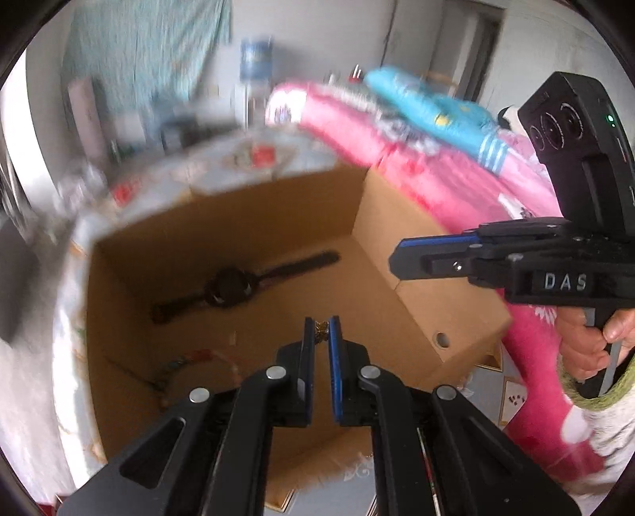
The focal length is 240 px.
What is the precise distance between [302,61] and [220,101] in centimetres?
77.1

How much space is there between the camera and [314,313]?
0.259 metres

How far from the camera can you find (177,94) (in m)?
1.265

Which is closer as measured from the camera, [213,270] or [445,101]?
[213,270]

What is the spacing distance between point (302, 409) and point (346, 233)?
0.921 ft

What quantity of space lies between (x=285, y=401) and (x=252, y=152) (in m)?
0.501

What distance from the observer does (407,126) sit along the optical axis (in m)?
0.607

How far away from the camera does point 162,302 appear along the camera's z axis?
0.236m

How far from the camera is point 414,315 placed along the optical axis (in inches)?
10.54

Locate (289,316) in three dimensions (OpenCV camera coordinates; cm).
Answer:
(-3.0, 5.1, 25.4)

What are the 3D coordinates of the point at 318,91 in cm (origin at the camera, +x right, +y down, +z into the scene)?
(0.1, -58.5, 65.9)

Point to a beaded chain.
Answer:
[185, 361]

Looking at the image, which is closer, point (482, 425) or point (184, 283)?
point (482, 425)

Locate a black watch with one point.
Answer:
(234, 284)

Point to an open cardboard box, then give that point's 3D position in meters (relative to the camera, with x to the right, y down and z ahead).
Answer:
[393,222], at (0.082, -0.049, 0.254)

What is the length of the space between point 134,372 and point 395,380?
203 mm

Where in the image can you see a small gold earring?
(322, 332)

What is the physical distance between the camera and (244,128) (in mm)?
1668

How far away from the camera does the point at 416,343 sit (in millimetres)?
250

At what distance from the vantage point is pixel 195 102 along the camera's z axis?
1412 millimetres

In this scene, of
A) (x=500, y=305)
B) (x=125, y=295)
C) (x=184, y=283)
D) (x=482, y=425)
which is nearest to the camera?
(x=482, y=425)
